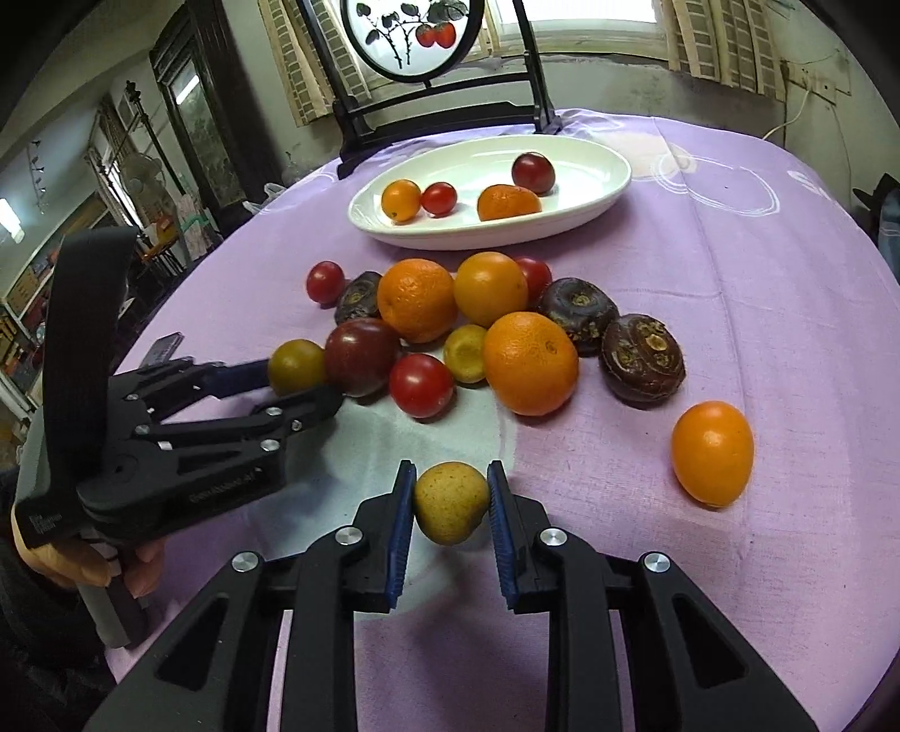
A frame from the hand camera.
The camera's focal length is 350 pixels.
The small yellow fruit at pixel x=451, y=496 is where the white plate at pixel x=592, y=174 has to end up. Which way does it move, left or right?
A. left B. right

A

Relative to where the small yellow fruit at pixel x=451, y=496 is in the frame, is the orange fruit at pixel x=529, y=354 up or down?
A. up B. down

A

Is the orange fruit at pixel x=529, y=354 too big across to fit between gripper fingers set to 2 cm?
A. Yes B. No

A

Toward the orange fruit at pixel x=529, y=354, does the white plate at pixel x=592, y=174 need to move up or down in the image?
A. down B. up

A

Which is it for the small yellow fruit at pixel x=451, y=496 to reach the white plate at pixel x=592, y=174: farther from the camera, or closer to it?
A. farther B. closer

A

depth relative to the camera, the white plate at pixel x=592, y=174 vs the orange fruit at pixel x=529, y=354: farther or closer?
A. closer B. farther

B

